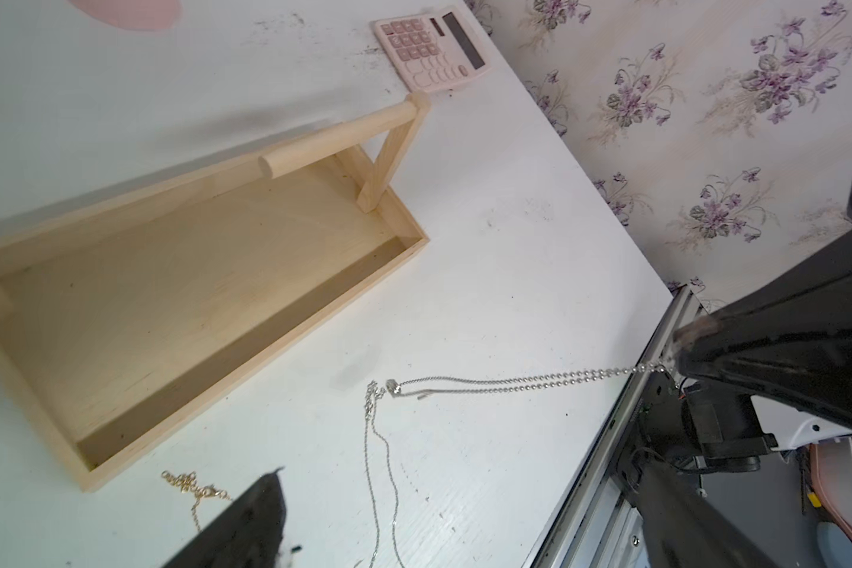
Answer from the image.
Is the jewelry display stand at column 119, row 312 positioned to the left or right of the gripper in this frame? left
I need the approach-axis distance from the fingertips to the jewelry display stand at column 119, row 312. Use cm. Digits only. 17.9
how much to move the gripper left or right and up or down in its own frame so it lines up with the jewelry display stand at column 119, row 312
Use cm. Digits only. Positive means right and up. (-25.1, -7.0)
